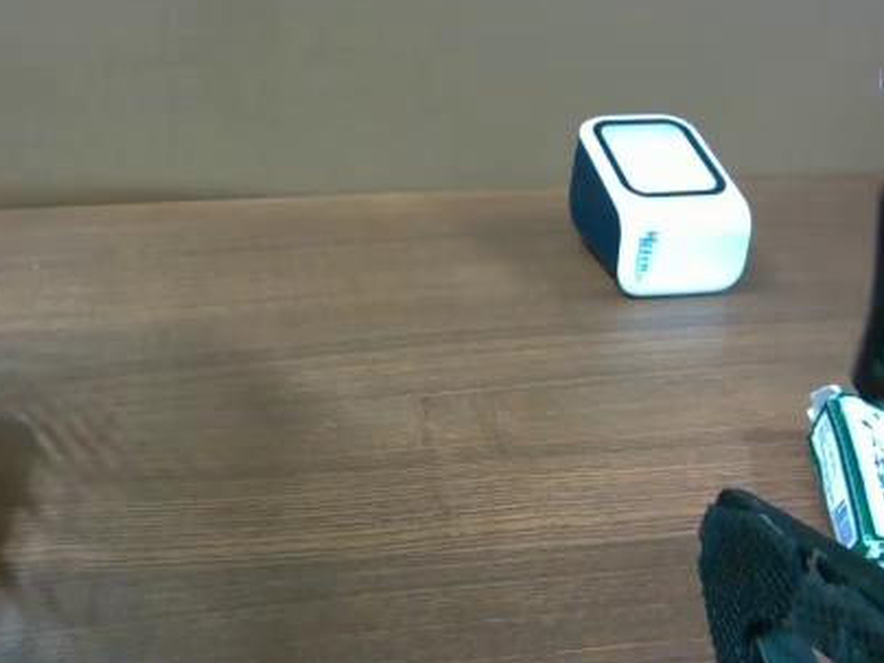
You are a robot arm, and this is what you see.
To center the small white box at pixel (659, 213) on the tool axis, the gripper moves 0.201m to the right and 0.086m down.
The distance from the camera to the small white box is 0.448m.
